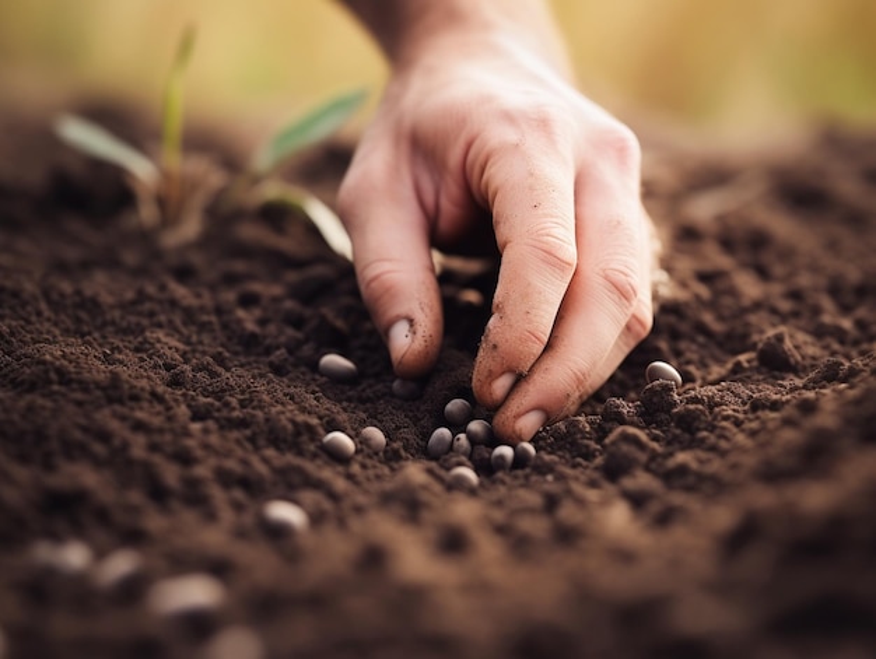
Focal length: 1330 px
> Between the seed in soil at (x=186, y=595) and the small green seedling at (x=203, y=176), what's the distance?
About 24.2 cm.
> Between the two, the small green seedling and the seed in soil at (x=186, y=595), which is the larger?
The small green seedling.
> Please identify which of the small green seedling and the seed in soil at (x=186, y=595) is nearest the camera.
The seed in soil.
